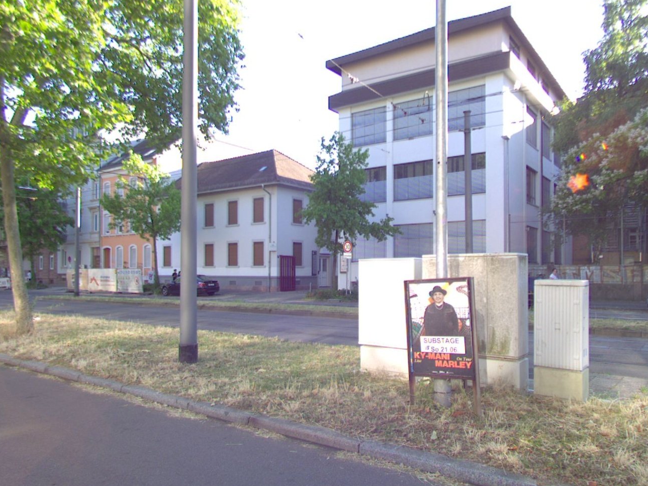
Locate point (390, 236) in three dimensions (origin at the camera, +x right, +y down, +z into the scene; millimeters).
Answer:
(3775, -319, 28381)

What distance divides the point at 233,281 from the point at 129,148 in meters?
28.4

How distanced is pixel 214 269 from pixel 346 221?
17.8 m

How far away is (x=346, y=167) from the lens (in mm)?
28310

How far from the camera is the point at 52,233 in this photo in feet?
160

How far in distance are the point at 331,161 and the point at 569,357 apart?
68.6 feet

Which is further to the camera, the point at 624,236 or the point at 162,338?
the point at 624,236

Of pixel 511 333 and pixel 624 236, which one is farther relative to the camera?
pixel 624 236

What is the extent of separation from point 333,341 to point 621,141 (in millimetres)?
17763

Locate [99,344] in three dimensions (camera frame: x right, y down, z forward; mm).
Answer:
(-3874, 1713, 8721)

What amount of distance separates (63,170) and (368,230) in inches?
721

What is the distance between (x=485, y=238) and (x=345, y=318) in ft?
46.1

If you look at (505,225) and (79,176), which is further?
(505,225)

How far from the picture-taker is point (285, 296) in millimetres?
34636

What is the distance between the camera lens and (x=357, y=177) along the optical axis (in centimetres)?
2982

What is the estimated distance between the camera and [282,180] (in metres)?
37.4

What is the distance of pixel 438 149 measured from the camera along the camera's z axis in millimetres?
4664

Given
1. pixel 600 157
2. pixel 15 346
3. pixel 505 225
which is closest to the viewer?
pixel 15 346

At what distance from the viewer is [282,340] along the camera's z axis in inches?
456

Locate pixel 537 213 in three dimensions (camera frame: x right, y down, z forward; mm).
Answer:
(14171, -1877, 33055)

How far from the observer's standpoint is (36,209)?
51.6m

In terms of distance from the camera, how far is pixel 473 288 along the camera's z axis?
4.33 meters

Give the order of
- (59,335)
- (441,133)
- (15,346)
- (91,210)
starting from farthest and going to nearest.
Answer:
(91,210) → (59,335) → (15,346) → (441,133)
